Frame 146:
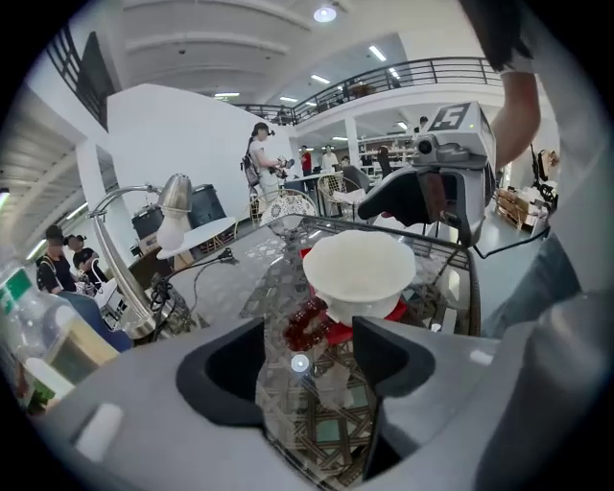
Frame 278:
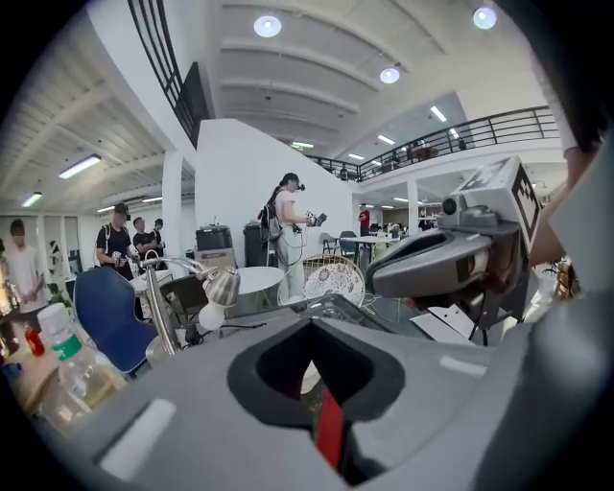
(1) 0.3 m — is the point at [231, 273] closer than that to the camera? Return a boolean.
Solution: True
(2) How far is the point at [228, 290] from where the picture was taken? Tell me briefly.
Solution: Its depth is about 0.22 m.
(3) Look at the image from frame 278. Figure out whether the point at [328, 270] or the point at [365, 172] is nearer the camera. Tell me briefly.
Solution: The point at [328, 270].
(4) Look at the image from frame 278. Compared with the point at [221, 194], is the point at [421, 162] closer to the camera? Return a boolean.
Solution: False
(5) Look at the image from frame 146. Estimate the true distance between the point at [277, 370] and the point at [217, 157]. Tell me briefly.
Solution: 3.41 m
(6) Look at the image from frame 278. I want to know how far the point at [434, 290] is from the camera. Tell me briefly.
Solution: Roughly 0.08 m from the viewpoint.
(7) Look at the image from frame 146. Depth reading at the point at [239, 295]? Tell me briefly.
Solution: Approximately 0.25 m.
